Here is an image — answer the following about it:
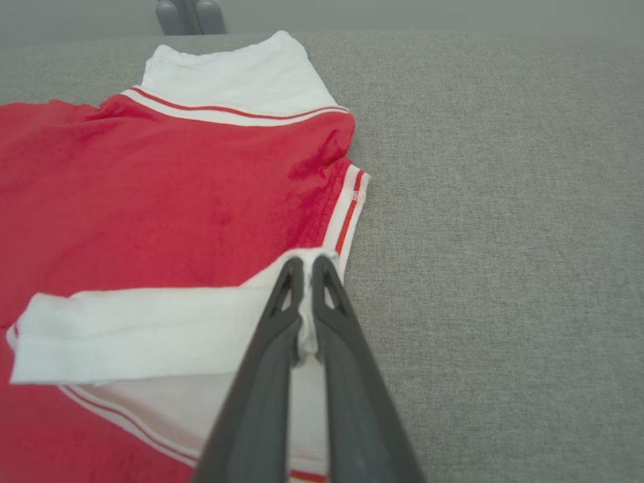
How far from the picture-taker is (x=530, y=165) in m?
0.223

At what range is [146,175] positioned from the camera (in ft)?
0.650

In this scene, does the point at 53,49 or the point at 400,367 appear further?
the point at 53,49

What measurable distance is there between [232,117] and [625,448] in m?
0.282

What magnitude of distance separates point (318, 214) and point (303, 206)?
0.033ft

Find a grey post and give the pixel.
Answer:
(190, 14)

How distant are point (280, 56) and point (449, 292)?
0.719ft

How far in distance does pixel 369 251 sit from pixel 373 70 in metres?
0.157

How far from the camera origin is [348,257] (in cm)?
18.7

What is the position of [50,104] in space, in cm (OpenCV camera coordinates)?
(-19.4, -9.9, 21.5)

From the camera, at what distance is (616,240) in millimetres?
204

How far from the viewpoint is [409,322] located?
0.574ft

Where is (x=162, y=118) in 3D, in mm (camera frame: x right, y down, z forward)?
(-109, -85, 217)

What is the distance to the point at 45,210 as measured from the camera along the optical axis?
0.187 m

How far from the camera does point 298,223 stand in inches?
7.29

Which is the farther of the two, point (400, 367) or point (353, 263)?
point (353, 263)

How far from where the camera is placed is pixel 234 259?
178 mm

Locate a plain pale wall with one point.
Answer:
[469,14]
